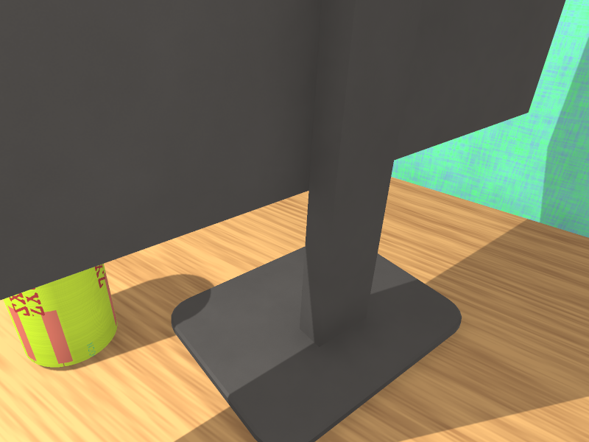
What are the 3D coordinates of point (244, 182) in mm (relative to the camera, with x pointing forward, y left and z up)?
(262, 30, 23)

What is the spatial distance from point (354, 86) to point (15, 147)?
169 mm

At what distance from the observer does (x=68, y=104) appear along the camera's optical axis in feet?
0.599

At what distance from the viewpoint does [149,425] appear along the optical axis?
11.89 inches

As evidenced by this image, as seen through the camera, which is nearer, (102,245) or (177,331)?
(102,245)

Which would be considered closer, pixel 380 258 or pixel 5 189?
pixel 5 189

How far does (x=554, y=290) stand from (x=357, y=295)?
228mm

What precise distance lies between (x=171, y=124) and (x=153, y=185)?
32mm

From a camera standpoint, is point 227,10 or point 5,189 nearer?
point 5,189

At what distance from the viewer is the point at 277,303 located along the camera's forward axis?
395mm

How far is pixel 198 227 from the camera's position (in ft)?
0.838

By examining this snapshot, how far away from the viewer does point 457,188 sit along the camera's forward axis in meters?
0.633

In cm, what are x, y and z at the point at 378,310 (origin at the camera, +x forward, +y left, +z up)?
(39.3, -7.5, -8.0)

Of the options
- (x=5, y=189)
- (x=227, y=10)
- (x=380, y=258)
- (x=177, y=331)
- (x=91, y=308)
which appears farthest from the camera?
(x=380, y=258)

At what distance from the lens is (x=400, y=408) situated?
0.321 m

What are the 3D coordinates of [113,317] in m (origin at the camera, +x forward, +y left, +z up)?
(0.357, 0.147, -0.078)

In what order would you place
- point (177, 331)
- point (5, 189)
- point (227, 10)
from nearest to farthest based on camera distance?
point (5, 189) < point (227, 10) < point (177, 331)

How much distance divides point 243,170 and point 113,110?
0.083 meters

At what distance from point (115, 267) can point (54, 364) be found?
0.421ft

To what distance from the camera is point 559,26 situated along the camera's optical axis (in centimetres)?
48.8

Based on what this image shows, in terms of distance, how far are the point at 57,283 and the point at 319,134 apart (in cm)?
20.0

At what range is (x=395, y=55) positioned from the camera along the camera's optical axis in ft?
0.847

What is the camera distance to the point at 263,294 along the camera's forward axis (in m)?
0.405
